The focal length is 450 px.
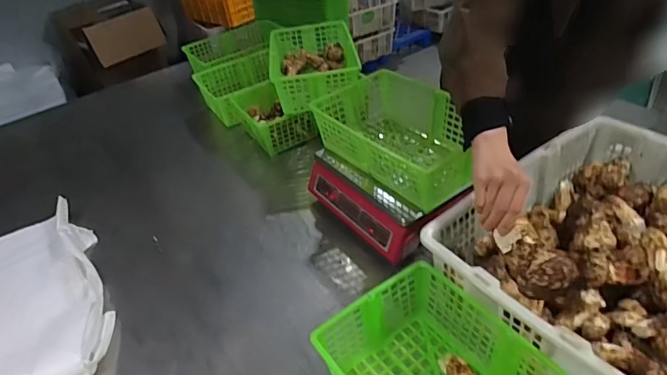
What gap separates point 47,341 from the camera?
2.484ft

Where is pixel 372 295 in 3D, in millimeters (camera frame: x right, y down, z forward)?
(56, 156, 656)

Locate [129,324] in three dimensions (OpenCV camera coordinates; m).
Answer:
(-0.393, 0.265, 0.874)

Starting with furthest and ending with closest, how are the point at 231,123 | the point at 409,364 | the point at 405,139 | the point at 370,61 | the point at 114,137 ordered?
1. the point at 370,61
2. the point at 114,137
3. the point at 231,123
4. the point at 405,139
5. the point at 409,364

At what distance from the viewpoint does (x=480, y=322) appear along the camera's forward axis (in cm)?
63.1

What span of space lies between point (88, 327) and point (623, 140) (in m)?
0.990

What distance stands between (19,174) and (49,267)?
522 mm

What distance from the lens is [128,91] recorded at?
5.234ft

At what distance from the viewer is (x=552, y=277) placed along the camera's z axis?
55.5cm

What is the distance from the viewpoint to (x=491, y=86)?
686mm

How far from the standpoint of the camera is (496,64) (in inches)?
27.47

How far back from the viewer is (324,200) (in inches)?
38.11

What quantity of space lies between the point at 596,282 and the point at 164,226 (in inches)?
31.75

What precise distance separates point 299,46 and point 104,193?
0.762 metres

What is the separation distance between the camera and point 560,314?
2.099 feet

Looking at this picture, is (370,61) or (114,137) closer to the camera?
(114,137)

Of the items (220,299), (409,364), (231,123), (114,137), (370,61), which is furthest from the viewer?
(370,61)

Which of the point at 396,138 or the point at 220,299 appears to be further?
the point at 396,138

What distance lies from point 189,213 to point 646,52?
108.3 centimetres

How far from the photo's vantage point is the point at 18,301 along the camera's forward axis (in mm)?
858

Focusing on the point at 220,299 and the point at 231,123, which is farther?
the point at 231,123

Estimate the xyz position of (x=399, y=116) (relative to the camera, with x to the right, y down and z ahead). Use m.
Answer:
(0.146, -0.156, 0.994)

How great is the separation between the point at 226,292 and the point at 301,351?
0.665 ft
